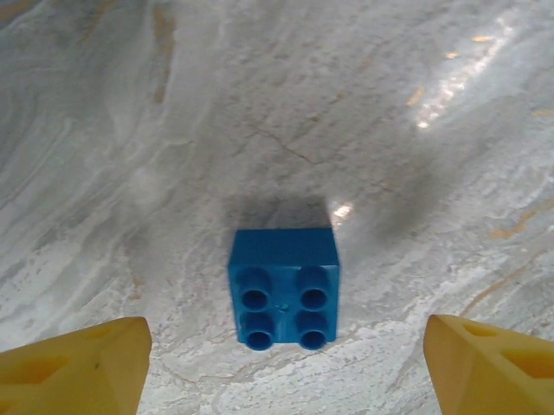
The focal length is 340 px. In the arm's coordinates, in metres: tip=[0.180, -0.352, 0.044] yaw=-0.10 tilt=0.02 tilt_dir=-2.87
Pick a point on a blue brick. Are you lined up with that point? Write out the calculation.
Blue brick: pixel (285, 288)
Spot straight below the gripper: (286, 313)
Gap right in the picture ≈ 0.000 m
Gap up in the picture ≈ 0.009 m
Picture right, in the arm's axes = (cos(yaw), sin(yaw)) = (cos(-0.10), sin(-0.10)) = (0.995, -0.100)
Picture up, in the arm's axes = (-sin(yaw), cos(yaw)) = (0.100, 0.995)
Move = gap right × picture right + gap up × picture up = 0.000 × (0.995, -0.100) + 0.009 × (0.100, 0.995) = (0.001, 0.009) m
New position = tip + move = (0.180, -0.352) + (0.001, 0.009) = (0.181, -0.343) m
Distance to move = √(0.001² + 0.009²) = 0.009 m
Lined up (within 0.02 m)? 0.009 < 0.02, so yes
